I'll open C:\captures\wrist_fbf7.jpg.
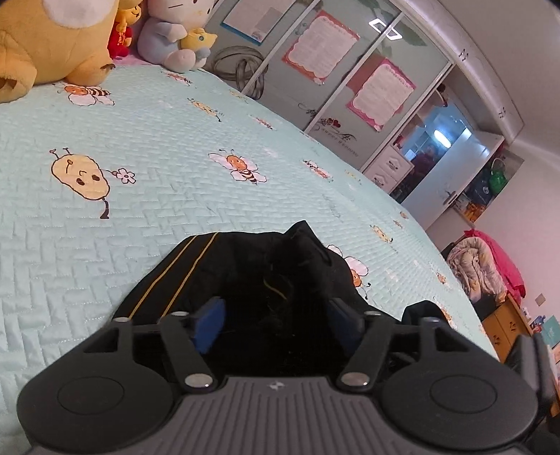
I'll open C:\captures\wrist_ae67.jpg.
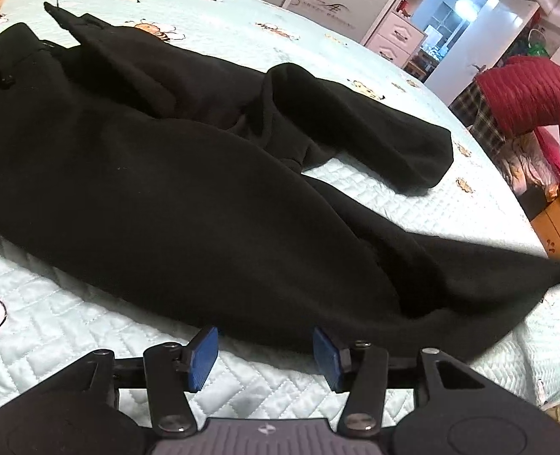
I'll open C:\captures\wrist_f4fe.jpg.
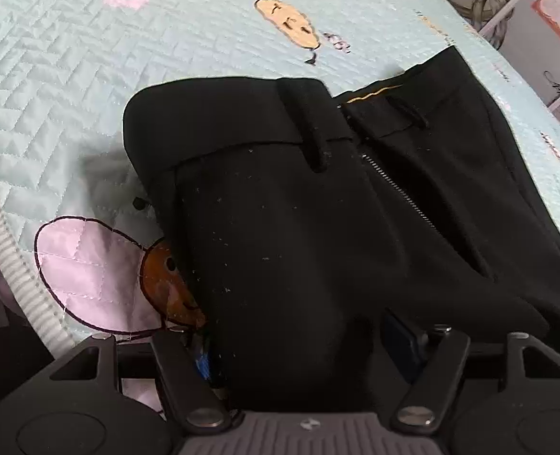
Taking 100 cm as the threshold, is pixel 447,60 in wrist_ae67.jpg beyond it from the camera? Yes.
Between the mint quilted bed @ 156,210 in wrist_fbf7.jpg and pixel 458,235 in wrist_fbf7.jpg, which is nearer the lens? The mint quilted bed @ 156,210 in wrist_fbf7.jpg is nearer the lens.
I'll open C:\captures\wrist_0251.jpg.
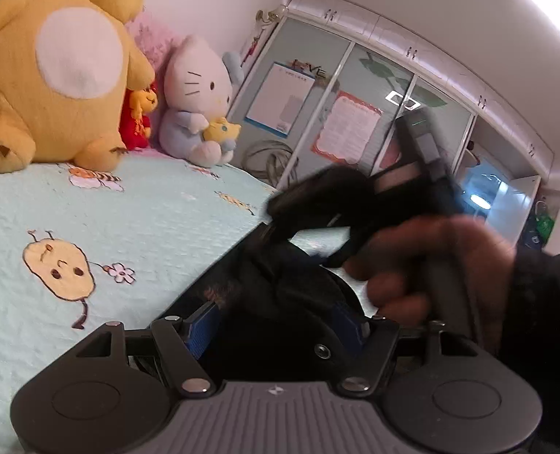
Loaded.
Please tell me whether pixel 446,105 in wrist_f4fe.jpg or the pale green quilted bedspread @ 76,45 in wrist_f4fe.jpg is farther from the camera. I'd go with pixel 446,105 in wrist_f4fe.jpg.
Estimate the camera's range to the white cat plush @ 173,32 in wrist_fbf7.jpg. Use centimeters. Approximately 80 cm.
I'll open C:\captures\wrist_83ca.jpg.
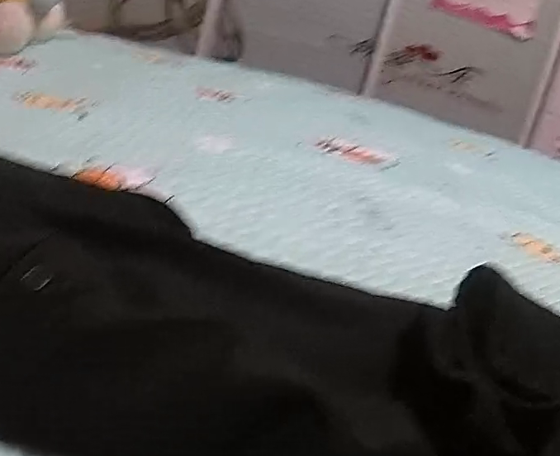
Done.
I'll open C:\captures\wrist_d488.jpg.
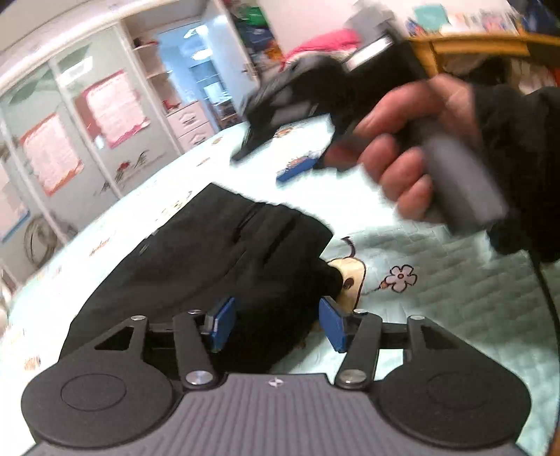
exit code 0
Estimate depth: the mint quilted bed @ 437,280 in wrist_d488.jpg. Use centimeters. The depth is 18 cm.
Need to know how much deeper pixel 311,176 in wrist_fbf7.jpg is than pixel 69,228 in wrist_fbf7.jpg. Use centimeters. Pixel 311,176 in wrist_fbf7.jpg sits 64 cm further back.
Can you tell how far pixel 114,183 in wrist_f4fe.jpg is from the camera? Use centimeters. I'd estimate 16 cm.
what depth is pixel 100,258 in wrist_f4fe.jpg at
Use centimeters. Depth: 14 cm.
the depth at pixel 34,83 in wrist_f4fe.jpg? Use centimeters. Roughly 16 cm from the viewpoint.
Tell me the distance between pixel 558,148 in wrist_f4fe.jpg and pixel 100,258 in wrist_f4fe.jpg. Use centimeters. Roughly 110 cm in a straight line.
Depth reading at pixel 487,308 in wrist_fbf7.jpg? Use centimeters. It's 132 cm away.
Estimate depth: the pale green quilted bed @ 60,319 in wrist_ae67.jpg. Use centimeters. About 15 cm from the camera.
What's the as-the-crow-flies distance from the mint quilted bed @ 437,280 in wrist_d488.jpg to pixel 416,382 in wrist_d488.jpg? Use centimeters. ~16 cm
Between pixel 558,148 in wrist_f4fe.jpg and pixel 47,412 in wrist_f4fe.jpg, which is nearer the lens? That's pixel 47,412 in wrist_f4fe.jpg.
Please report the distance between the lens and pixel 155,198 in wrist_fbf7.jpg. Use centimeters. About 32 cm from the camera.
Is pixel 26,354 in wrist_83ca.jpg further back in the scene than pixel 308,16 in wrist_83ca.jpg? No.
